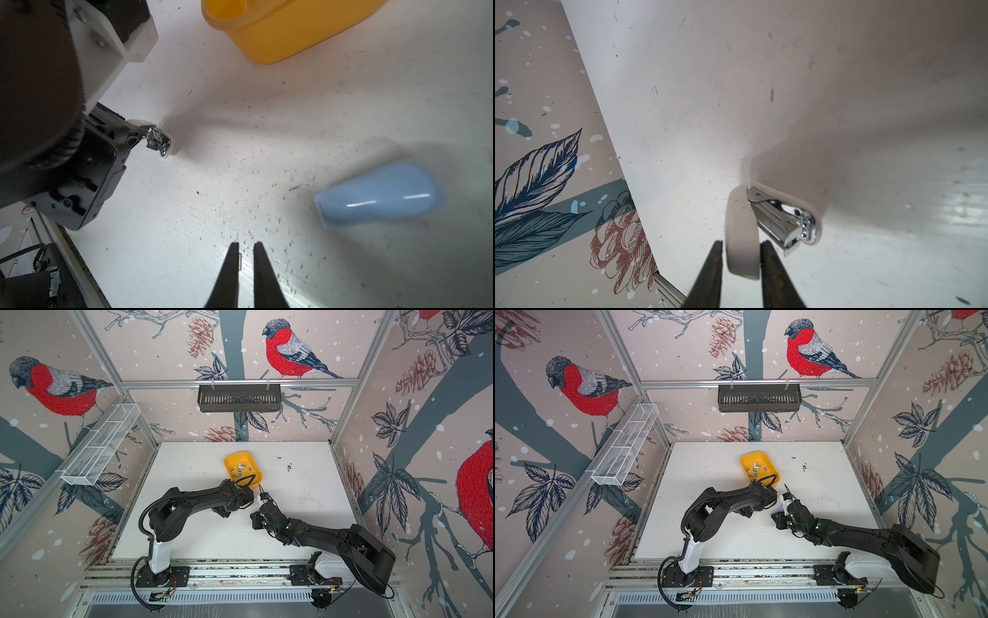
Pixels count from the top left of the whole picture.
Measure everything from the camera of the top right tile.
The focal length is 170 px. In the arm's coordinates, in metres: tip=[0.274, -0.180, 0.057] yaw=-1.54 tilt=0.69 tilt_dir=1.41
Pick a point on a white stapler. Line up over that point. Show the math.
White stapler: at (741, 221)
Going straight down, the gripper lands at: (739, 250)
Error right in the picture ≈ -0.002 m
Error up in the picture ≈ 0.014 m
Picture right, in the arm's axes = (cos(yaw), sin(yaw)) = (cos(-1.54), sin(-1.54)) = (0.031, -1.000)
Picture up, in the arm's axes = (-sin(yaw), cos(yaw)) = (1.000, 0.031)
Move = error right * picture right + error up * picture up = -0.002 * (0.031, -1.000) + 0.014 * (1.000, 0.031) = (0.014, 0.002) m
New position = tip + move = (0.274, -0.180) + (0.014, 0.002) = (0.288, -0.178) m
Length of the move = sqrt(0.014^2 + 0.002^2) = 0.014 m
Lined up to begin with (within 0.02 m)? 0.014 < 0.02, so yes
